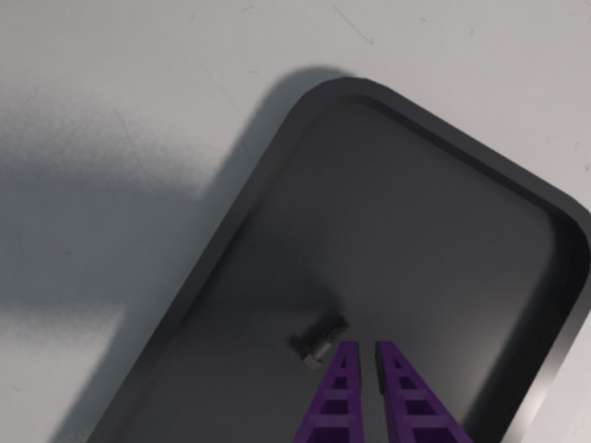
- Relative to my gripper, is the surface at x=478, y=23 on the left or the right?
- right
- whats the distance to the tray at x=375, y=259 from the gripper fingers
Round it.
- 3cm
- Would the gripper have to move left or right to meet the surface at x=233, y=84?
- left
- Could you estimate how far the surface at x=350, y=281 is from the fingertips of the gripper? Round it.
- 3cm
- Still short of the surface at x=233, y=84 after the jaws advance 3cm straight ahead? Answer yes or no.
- yes
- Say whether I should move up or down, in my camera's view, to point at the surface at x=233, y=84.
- up
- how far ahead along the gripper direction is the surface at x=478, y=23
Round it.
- 7cm
